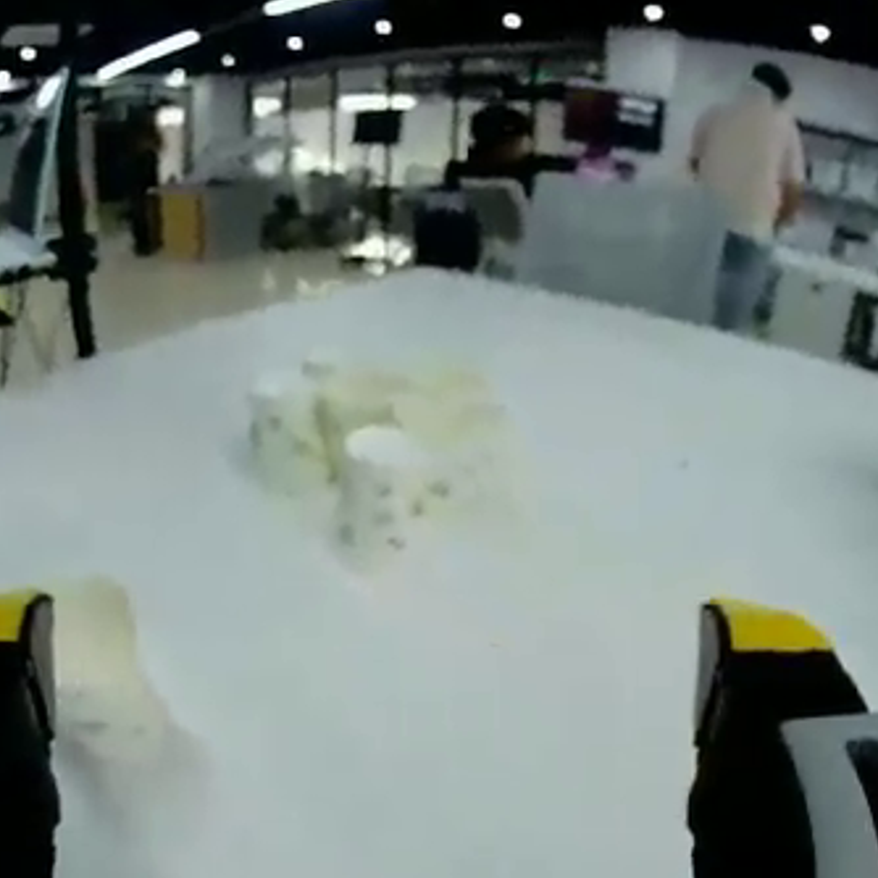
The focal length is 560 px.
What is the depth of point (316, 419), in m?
0.425
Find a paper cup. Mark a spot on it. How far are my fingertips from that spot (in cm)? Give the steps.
Where the fingertips would meet: at (413, 588), depth ≈ 12.8 cm
Paper cup: at (293, 463), depth ≈ 42.9 cm
Forward = object depth - fingertip depth = 42.9 - 12.8 = 30.1 cm
Right of the fingertips ≈ -6.9 cm
Down from the fingertips ≈ 2.5 cm
Distance = sqrt(forward^2 + right^2 + down^2) = sqrt(30.1^2 + (-6.9)^2 + 2.5^2) = 31.0 cm
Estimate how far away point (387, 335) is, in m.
0.824
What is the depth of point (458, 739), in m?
0.228
